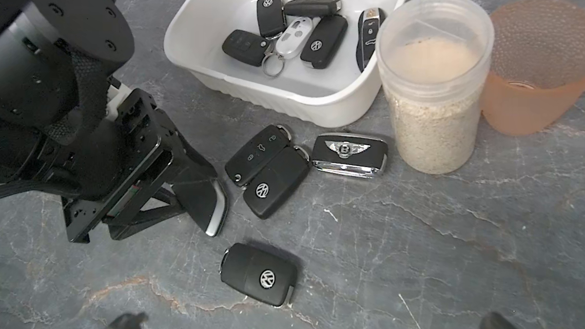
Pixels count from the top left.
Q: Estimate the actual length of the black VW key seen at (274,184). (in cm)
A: Roughly 6.9 centimetres.
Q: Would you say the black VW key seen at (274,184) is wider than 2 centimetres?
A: Yes
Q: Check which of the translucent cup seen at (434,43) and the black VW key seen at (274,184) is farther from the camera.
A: The black VW key.
